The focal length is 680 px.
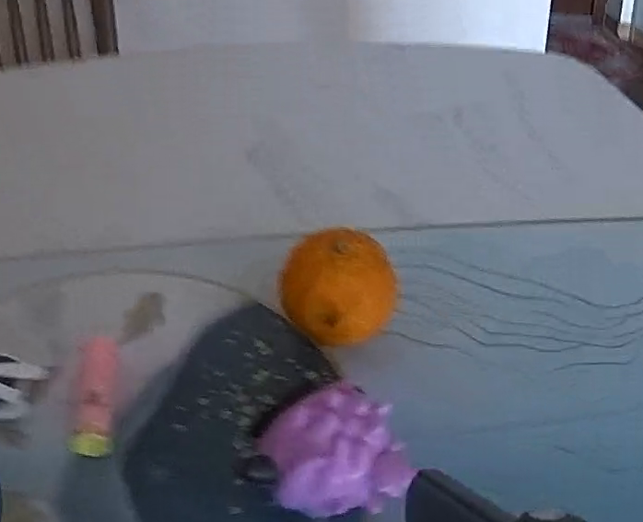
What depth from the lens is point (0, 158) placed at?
1.523 feet

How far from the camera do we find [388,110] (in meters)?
0.52

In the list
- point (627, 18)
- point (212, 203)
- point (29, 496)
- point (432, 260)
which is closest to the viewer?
point (29, 496)

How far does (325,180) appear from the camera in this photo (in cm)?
43.9

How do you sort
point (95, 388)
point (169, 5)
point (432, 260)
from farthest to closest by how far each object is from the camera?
point (169, 5), point (432, 260), point (95, 388)

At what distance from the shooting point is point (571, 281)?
0.37m

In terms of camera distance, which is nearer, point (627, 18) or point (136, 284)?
point (136, 284)

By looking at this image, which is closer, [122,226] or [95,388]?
[95,388]

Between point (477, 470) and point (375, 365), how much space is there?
0.07 m

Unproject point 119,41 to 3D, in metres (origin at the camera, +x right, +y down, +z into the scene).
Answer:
(-0.369, -0.421, 1.218)

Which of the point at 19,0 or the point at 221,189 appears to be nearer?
the point at 221,189

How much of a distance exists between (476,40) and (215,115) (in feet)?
3.19

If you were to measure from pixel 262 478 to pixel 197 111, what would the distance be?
1.098 feet

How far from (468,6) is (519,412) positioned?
3.794ft

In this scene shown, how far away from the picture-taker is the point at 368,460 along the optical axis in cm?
23.1

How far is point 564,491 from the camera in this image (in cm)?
26.5

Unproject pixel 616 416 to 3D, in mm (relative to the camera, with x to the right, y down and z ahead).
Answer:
(140, 69, 296)

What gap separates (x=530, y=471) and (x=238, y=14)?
3.694 feet

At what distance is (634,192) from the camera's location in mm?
443

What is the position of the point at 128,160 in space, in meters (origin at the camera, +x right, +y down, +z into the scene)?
(-0.131, -0.070, 0.458)

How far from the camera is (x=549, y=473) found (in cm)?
27.2

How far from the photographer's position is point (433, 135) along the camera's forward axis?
48.8cm

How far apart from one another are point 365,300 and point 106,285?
146mm
